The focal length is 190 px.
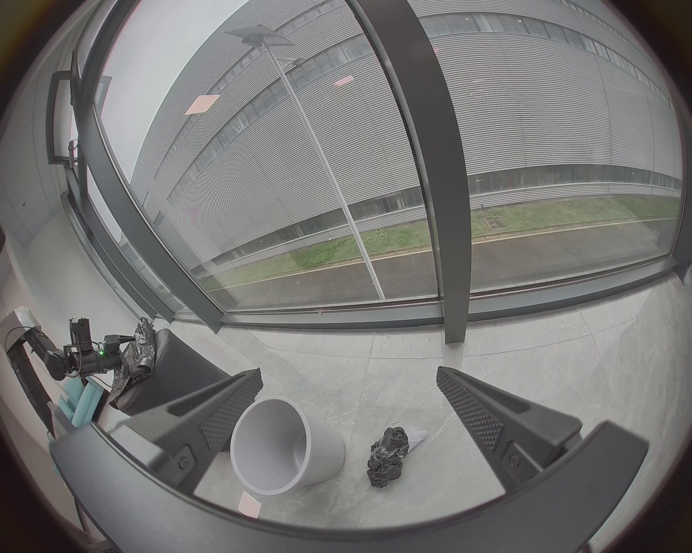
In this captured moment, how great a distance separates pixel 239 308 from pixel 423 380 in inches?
44.54

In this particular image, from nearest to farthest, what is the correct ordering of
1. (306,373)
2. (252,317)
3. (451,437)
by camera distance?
(451,437) → (306,373) → (252,317)

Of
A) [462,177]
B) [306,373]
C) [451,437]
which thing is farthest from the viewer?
[306,373]

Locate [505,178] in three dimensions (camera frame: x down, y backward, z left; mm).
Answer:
(-242, -338, -389)

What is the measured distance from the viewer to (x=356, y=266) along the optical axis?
652 mm

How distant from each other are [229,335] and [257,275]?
591mm

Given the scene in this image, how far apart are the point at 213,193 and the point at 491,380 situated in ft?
3.62

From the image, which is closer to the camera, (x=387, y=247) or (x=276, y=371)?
(x=387, y=247)

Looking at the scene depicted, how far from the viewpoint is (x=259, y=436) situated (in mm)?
384

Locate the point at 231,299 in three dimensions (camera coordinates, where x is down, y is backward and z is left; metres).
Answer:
(0.134, -1.068, 0.719)

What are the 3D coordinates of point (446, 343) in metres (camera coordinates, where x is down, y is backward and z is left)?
(0.215, -0.554, -0.329)

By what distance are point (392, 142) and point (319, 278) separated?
1.747 ft

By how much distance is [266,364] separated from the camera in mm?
792

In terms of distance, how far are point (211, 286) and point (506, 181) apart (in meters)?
1.48

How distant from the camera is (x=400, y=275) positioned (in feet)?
2.07

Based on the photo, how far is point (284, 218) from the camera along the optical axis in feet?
1.94

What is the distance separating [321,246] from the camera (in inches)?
24.89

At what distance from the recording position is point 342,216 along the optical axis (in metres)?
0.54

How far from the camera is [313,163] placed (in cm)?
44.9

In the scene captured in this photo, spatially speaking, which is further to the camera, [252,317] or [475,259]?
[252,317]

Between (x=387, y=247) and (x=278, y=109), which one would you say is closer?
(x=278, y=109)

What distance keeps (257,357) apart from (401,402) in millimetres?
719

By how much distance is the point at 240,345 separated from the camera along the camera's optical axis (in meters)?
0.97
